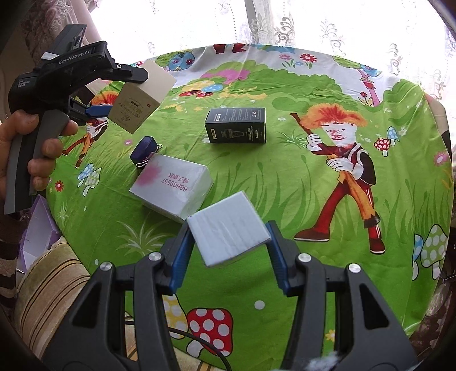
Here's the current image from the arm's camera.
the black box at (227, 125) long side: 8.2 centimetres.
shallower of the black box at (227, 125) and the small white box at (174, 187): The small white box.
